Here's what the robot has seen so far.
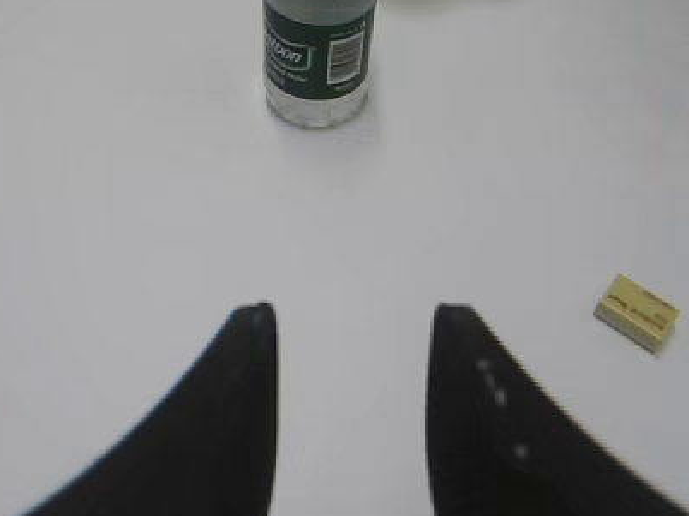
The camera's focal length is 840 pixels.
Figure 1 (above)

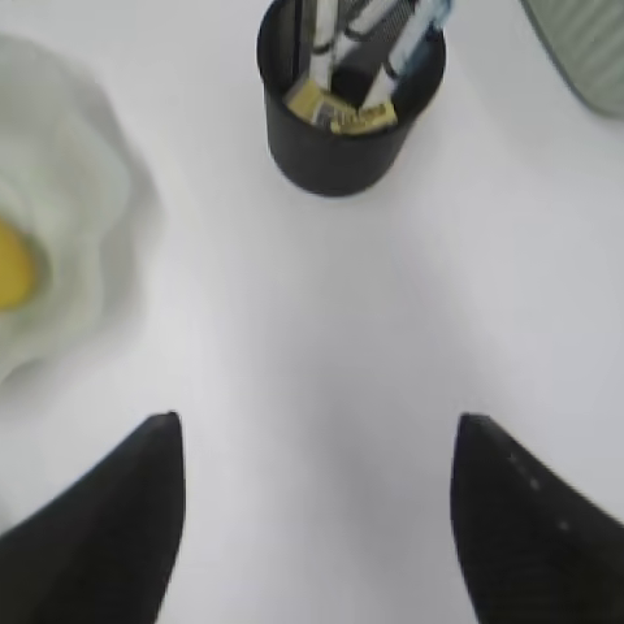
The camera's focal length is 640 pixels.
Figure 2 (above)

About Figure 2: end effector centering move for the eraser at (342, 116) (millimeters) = 13 to the right, 45 up
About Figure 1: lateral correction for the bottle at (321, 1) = left
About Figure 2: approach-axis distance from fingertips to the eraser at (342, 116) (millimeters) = 191
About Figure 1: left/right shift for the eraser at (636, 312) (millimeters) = 136 to the right
